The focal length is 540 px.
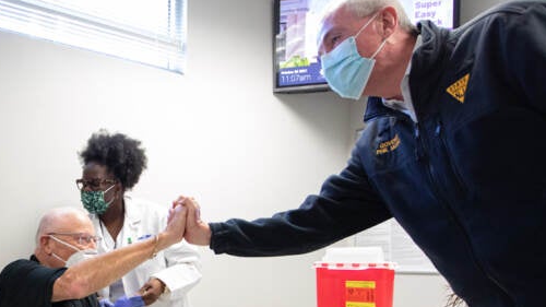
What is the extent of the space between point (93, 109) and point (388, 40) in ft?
6.06

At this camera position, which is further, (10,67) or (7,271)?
(10,67)

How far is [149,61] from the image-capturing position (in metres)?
3.22

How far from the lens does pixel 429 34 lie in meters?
1.41

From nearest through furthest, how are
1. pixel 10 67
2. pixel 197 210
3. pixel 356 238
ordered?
pixel 197 210
pixel 10 67
pixel 356 238

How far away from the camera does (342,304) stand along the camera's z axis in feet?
7.42

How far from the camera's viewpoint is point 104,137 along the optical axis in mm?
2630

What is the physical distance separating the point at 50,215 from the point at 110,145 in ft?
2.38

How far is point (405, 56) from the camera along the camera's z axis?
5.16ft

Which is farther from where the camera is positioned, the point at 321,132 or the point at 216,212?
the point at 321,132

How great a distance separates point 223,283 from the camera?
3398mm

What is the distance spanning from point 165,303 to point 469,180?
1.55 m

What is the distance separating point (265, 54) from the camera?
12.6ft

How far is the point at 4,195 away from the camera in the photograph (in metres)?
2.50

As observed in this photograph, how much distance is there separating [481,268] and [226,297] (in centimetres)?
236

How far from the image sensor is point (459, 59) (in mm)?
1319

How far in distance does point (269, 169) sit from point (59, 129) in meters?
1.53

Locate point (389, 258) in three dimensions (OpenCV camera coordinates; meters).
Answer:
(0.82, 0.74, 3.91)

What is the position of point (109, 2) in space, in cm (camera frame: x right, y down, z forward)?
(-93, -86, 309)

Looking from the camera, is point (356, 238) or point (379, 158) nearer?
point (379, 158)

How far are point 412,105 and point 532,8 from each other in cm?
35

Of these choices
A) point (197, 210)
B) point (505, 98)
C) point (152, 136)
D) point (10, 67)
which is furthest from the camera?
point (152, 136)

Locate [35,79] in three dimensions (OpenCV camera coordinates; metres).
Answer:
(-1.20, -0.38, 2.69)
